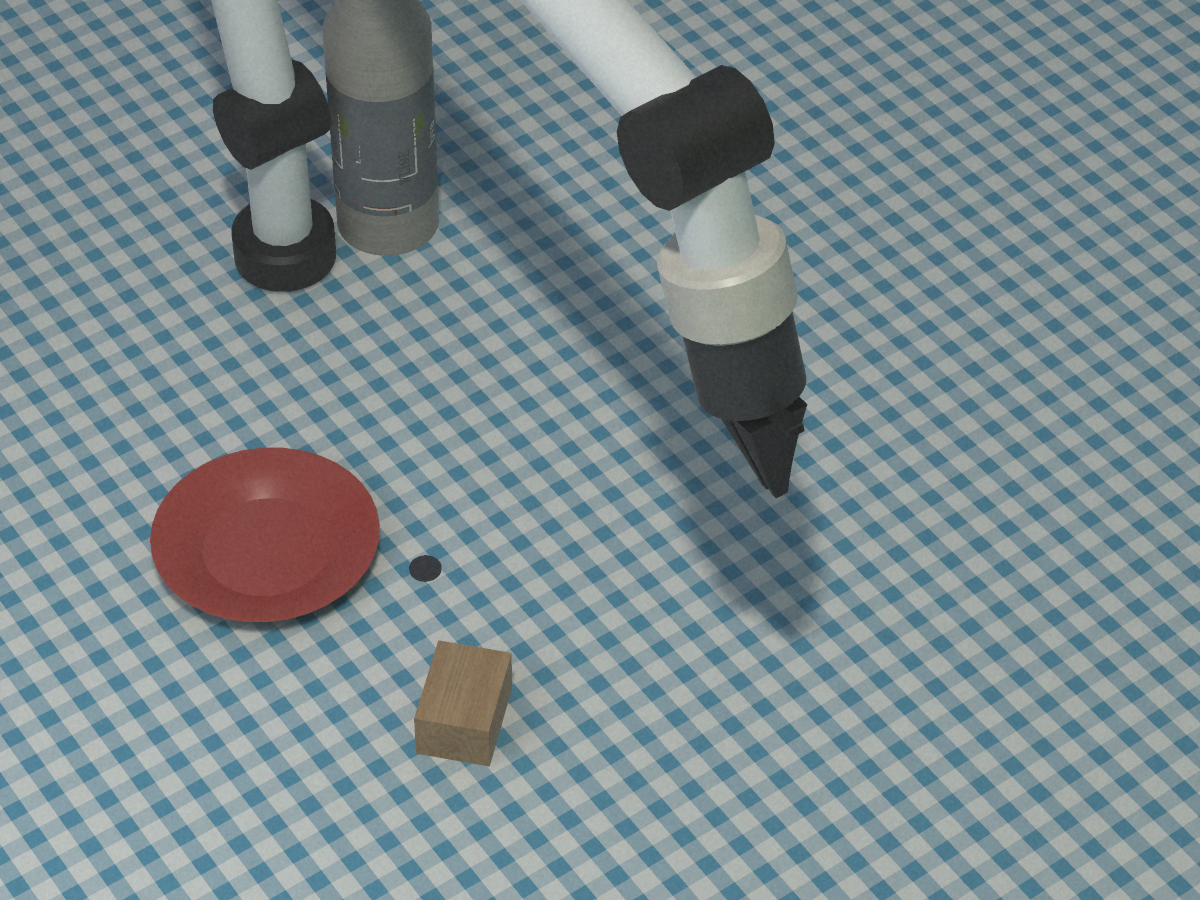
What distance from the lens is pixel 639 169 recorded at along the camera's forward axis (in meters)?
1.559

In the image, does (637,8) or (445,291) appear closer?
(445,291)

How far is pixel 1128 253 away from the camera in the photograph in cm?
218.1

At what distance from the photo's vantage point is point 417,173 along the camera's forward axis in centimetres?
212.2

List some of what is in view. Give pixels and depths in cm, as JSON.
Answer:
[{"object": "coin", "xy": [425, 568], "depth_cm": 197.0}, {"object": "block", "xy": [463, 703], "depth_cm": 185.2}]

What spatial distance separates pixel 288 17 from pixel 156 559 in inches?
22.75

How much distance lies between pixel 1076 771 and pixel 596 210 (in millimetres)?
594

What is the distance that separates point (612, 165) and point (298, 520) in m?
0.418

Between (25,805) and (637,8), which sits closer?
(25,805)

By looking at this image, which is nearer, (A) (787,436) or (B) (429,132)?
(A) (787,436)

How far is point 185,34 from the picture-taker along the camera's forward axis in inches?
91.88

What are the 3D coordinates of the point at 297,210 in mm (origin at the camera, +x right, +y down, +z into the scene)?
(-216, -171, 2107)

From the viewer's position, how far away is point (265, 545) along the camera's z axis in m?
1.979

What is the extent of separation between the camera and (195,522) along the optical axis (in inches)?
78.17

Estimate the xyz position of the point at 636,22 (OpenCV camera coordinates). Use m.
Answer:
(0.019, -0.228, 1.572)

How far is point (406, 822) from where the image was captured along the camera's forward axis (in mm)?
1836

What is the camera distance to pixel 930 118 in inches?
89.67

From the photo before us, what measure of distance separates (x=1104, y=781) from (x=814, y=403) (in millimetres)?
364
